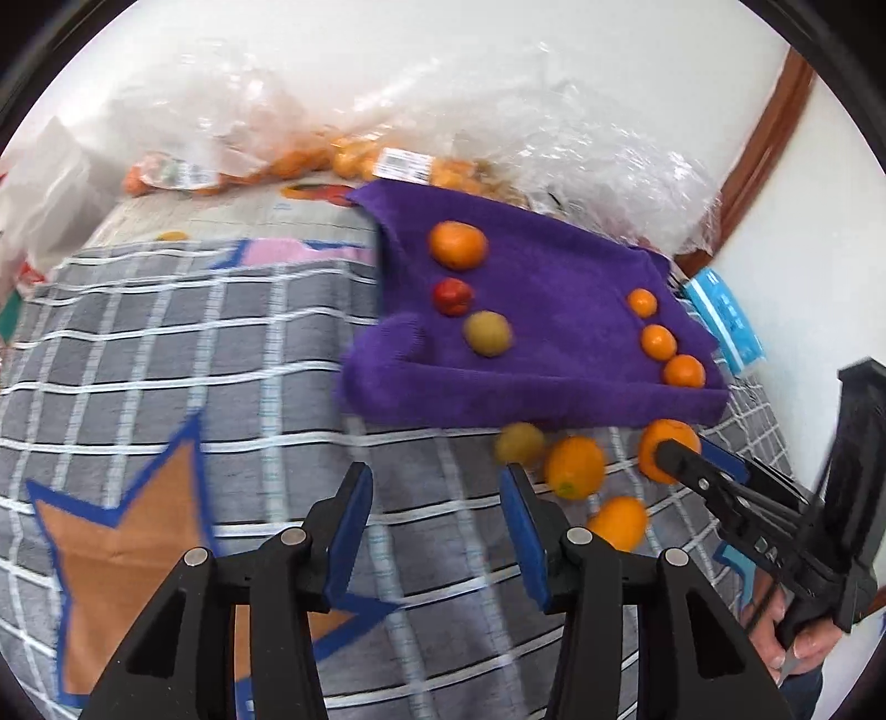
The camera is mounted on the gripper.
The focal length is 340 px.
Q1. Tracing a straight line with your finger from the big orange at (659, 431) toward the red fruit at (453, 296), do you move right or left?
A1. Left.

Q2. In standard pixel coordinates, does the big orange at (659, 431) have a smaller x-coordinate than the red fruit at (453, 296)?
A2. No.

